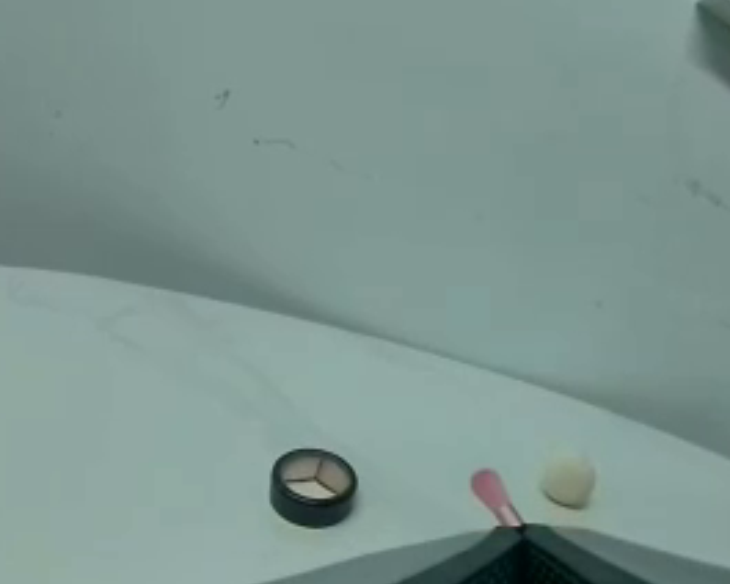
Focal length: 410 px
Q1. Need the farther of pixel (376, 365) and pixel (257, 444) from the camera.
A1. Pixel (376, 365)

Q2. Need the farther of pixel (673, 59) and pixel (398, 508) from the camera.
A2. Pixel (673, 59)

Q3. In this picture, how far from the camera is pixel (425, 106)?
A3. 45.3 centimeters

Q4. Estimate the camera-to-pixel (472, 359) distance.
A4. 50.2 centimeters

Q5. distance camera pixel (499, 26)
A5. 41.7 centimeters

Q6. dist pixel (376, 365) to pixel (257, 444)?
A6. 17.8 centimeters

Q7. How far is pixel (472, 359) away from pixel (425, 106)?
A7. 30.5 centimeters

